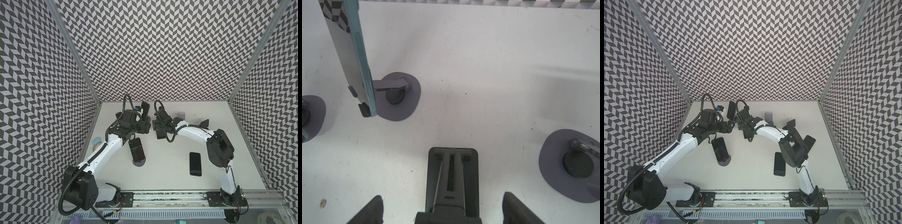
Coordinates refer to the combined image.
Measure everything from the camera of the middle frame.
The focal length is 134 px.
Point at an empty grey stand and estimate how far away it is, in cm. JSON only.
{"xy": [570, 165], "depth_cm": 17.5}
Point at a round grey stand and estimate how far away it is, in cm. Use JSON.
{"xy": [398, 96], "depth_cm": 22.5}
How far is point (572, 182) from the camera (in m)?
0.17
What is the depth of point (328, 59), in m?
0.27
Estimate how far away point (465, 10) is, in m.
0.27
